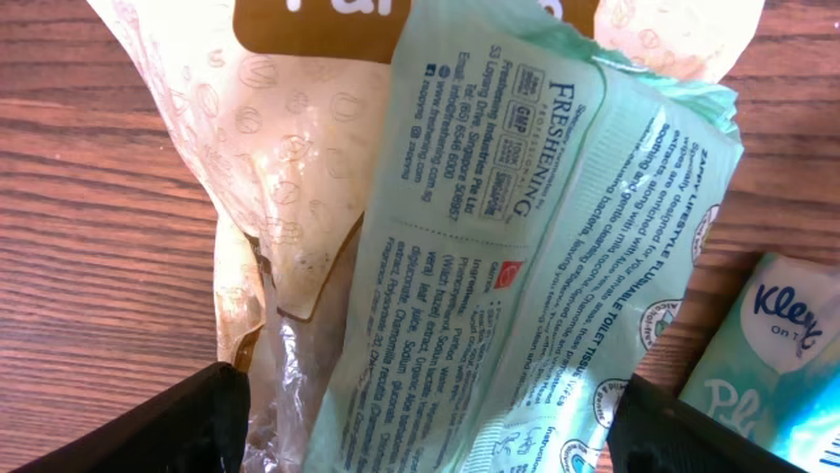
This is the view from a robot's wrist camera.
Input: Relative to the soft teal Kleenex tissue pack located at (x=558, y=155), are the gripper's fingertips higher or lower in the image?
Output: Lower
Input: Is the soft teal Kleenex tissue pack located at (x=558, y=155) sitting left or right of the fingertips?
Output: Right
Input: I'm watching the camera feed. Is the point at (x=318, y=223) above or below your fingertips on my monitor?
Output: Above
